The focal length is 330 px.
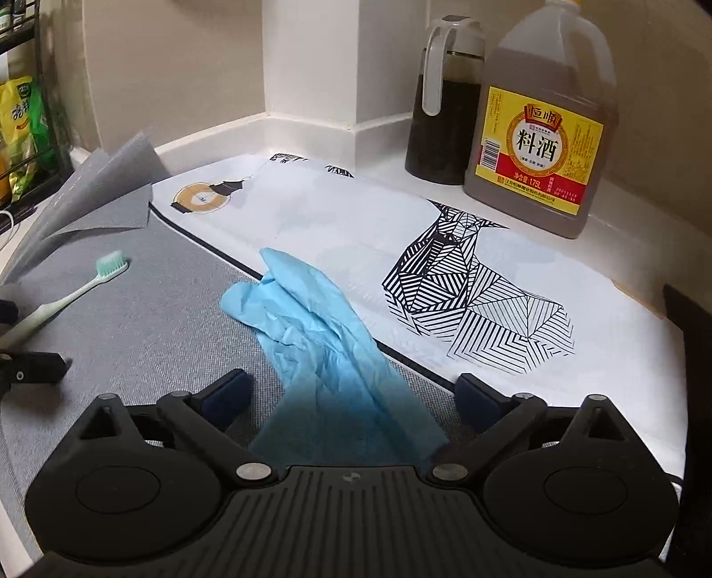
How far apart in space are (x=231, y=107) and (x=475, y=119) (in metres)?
0.287

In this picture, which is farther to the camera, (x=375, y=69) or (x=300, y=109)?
(x=300, y=109)

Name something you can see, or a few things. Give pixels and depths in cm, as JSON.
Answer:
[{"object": "white printed mat", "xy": [356, 222], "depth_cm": 25.1}, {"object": "blue glove", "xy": [320, 329], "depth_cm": 14.9}, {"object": "dark oil dispenser", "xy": [445, 111], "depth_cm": 29.2}, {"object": "big amber jug", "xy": [543, 133], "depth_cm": 23.6}]

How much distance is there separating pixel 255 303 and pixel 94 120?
0.924 ft

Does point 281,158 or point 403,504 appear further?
point 281,158

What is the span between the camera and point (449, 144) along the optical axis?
321 mm

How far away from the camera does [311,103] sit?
1.119 feet

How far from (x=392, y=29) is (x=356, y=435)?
39.3 cm

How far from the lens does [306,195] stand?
291mm

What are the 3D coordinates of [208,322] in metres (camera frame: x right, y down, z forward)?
(-0.083, 0.015, 0.178)

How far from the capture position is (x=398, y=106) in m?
0.364

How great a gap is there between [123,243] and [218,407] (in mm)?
218

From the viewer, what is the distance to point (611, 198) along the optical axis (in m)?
0.293

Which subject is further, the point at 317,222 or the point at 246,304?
the point at 317,222

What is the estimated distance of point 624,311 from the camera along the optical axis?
0.170 m

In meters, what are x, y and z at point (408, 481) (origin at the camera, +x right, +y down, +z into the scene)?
(0.010, 0.034, 0.054)

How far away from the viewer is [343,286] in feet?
0.661

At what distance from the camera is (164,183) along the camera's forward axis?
0.985 feet
